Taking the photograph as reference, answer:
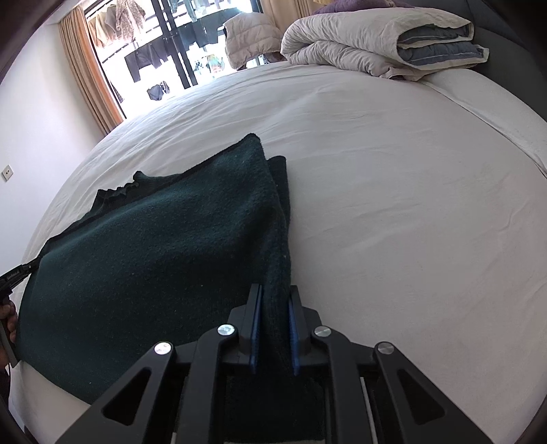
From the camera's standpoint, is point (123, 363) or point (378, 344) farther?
point (123, 363)

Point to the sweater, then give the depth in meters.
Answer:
(154, 260), 0.144 meters

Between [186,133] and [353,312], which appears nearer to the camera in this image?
[353,312]

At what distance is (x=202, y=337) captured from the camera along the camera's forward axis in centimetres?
7.0

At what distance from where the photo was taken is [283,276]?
0.381 feet

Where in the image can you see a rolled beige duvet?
(376, 44)

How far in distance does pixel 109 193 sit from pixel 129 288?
21.3 cm

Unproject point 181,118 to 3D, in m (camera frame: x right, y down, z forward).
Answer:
(-0.250, -0.317, 0.460)

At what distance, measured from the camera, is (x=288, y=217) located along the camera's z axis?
6.37 inches

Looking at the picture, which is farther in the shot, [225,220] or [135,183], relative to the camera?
[135,183]

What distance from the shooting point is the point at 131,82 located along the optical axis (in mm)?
2081

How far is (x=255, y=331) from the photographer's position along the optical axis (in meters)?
0.077

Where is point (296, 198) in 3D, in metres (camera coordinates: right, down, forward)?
(0.019, -0.032, 0.180)

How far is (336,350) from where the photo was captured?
2.51 inches

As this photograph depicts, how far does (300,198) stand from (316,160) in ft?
0.204

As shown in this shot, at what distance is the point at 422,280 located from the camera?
11.2 cm

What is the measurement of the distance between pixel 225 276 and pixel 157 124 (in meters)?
0.638

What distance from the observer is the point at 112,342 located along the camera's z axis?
109mm

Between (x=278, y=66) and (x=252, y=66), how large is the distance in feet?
3.456
